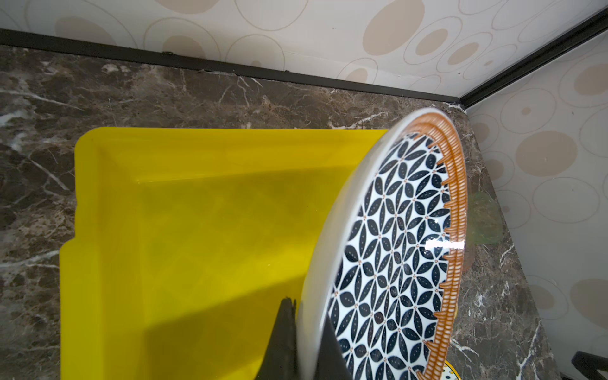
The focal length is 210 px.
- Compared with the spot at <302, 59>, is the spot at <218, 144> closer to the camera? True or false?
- true
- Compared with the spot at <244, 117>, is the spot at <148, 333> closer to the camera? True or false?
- true
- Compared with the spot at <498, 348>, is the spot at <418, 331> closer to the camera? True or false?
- true
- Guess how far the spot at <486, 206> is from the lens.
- 534 mm
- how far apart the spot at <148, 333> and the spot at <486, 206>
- 704 mm
